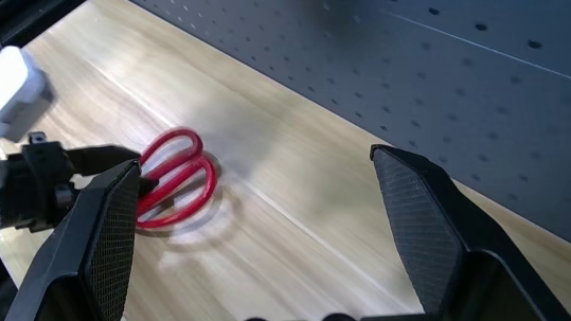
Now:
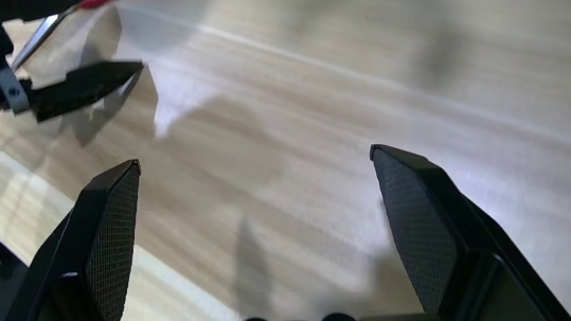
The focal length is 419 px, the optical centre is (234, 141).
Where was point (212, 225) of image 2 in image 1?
out of view
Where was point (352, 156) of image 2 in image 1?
out of view
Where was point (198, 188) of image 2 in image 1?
[203, 307]
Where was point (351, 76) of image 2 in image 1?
[345, 262]
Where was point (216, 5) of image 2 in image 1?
[260, 168]
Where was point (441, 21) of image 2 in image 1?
hidden
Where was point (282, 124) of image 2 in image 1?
[283, 279]
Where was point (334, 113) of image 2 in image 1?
[325, 286]
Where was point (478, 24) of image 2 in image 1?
hidden
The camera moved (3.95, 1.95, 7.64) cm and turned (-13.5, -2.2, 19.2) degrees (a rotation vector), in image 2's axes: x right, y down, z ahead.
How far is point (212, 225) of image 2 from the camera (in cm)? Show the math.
Same point in image 1: out of view, so can't triangulate
Estimated depth ≈ 24.2 cm
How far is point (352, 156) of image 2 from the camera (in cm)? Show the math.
Same point in image 1: out of view, so can't triangulate
Estimated depth ≈ 22.2 cm
